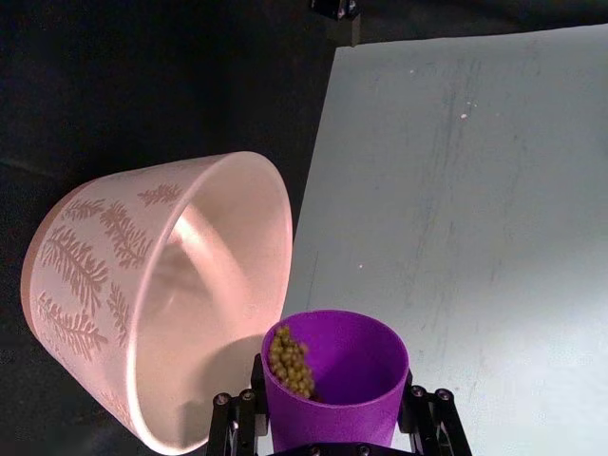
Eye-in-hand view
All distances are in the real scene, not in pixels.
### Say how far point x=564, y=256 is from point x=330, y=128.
49.4 cm

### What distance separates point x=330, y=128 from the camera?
79.1 cm

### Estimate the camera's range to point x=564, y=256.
63.6 cm

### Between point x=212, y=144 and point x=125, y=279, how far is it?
16.9 cm

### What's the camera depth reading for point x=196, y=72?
24.0 cm

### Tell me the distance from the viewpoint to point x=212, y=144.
27.1 cm

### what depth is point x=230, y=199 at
20.8 cm

